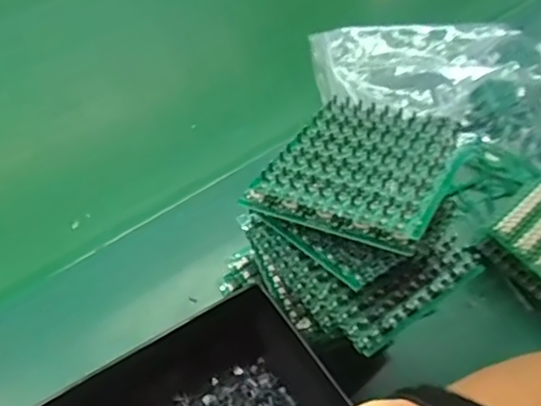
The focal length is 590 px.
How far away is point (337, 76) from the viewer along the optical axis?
0.512m

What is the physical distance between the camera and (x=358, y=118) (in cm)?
31.7

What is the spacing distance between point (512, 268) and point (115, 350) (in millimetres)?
294

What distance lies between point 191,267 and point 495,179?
27.3 cm

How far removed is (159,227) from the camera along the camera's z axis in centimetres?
44.8

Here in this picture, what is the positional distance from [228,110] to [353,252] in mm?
584

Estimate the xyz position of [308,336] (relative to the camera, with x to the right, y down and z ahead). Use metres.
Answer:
(0.020, 0.072, 0.322)

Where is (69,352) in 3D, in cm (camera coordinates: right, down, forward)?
(-14.2, 10.6, 41.2)

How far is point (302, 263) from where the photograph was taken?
1.002ft

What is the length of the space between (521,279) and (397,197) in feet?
0.759

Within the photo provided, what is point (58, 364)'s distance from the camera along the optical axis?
40.6 cm

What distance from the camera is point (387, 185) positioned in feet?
0.906

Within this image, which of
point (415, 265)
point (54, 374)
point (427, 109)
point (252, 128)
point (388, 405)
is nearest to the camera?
point (388, 405)

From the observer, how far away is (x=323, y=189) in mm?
276

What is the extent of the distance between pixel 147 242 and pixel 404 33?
330 mm

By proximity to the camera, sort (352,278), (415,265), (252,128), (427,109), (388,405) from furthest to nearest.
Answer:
(252,128) → (427,109) → (415,265) → (352,278) → (388,405)

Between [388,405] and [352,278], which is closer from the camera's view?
[388,405]

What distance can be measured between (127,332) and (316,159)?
0.665 feet

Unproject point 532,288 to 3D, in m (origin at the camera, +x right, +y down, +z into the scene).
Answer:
(0.191, 0.063, 0.450)

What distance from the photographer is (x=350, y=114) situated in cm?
31.9

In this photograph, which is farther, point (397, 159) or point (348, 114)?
point (348, 114)

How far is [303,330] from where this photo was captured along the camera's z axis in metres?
0.321

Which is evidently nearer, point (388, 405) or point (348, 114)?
point (388, 405)
